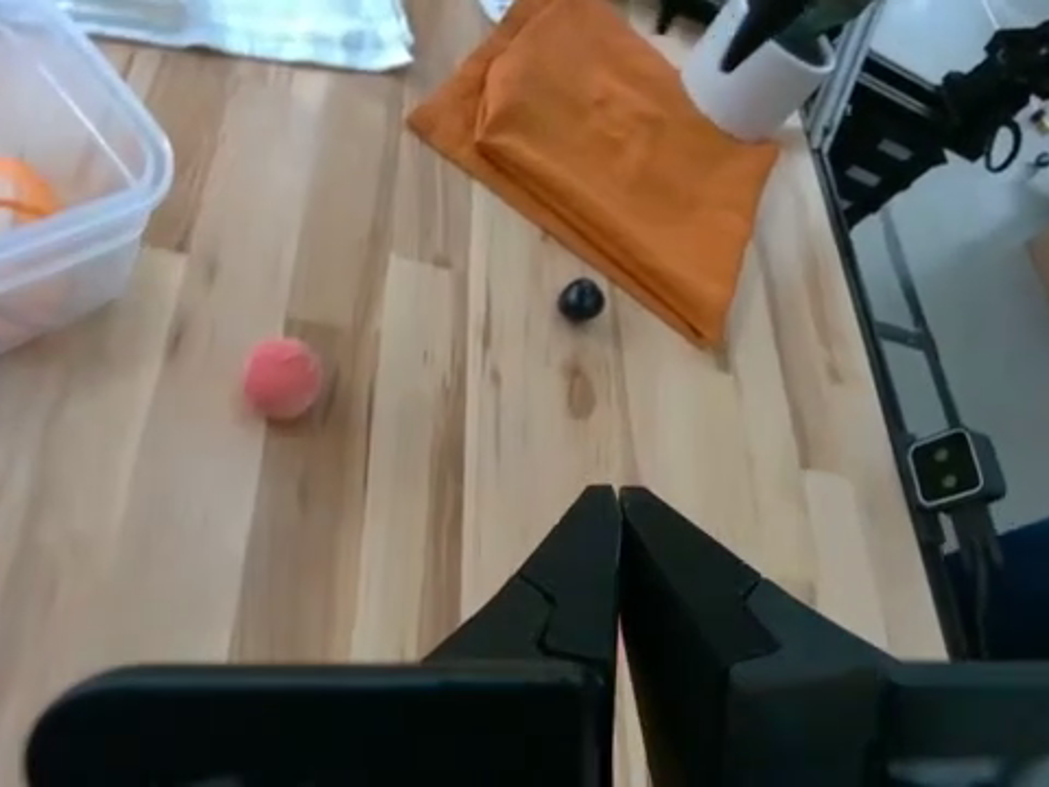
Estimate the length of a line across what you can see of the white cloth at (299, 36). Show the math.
Real size ≈ 16.4 cm
Edges: (110, 36), (411, 36)
Size in pixels = 411 − 110 = 301 px
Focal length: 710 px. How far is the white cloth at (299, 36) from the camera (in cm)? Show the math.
Depth = focal length × real size / size in pixels = 710 × 16.4 / 301 = 38.7 cm
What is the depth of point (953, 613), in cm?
45.0
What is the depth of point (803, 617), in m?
0.066
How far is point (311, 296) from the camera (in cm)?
32.9
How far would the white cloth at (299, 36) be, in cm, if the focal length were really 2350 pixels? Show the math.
Depth = focal length × real size / size in pixels = 2350 × 16.4 / 301 = 128.0 cm
